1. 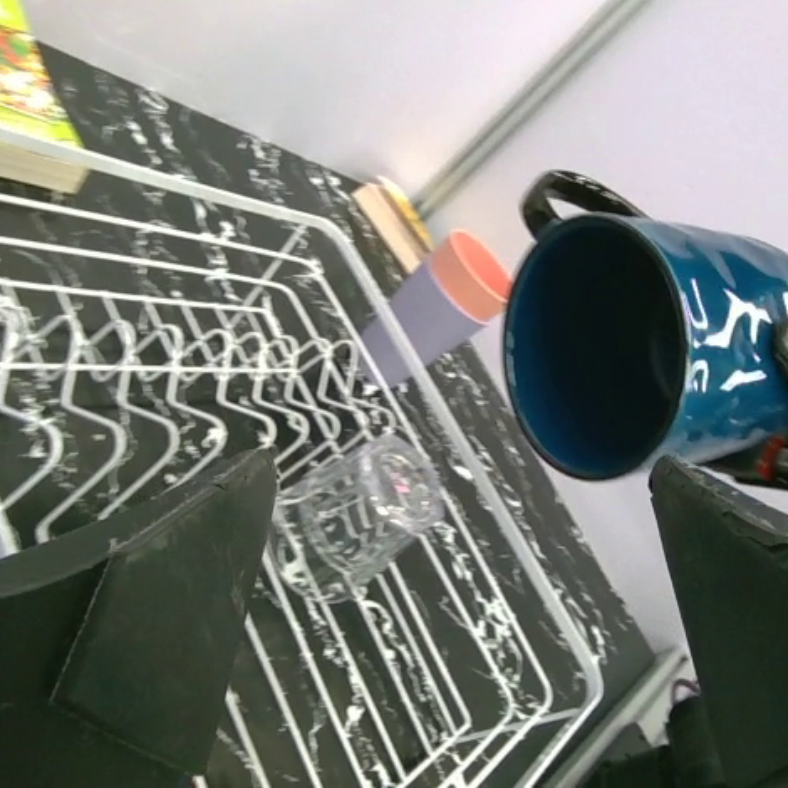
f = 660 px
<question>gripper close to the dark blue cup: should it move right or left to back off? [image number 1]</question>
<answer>Left.</answer>
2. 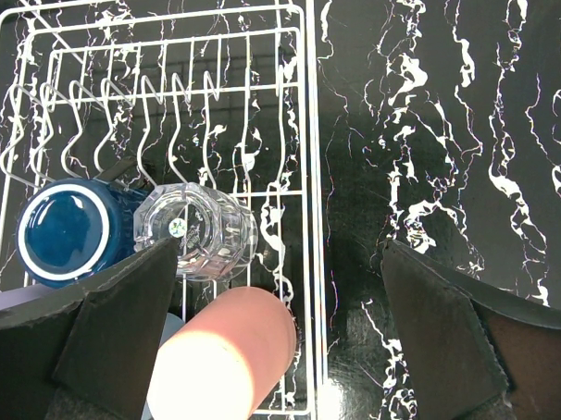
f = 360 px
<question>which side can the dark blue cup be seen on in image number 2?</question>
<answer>Left.</answer>
